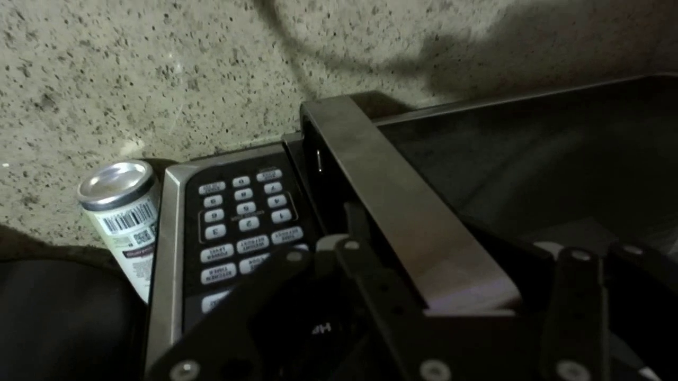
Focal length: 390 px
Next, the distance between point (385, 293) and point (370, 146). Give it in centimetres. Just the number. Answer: 11.5
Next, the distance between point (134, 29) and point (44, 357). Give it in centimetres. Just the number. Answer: 22.2
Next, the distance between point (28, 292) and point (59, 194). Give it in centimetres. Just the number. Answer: 7.4
